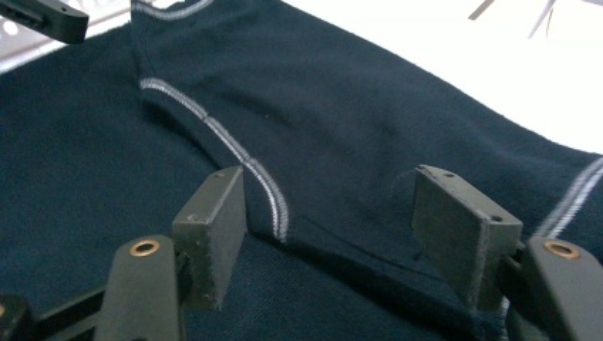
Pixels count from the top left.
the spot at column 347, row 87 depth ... 10 in
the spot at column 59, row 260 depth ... 7 in
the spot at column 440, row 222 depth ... 3 in
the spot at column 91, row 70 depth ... 11 in
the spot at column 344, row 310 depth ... 6 in
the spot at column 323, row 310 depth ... 6 in
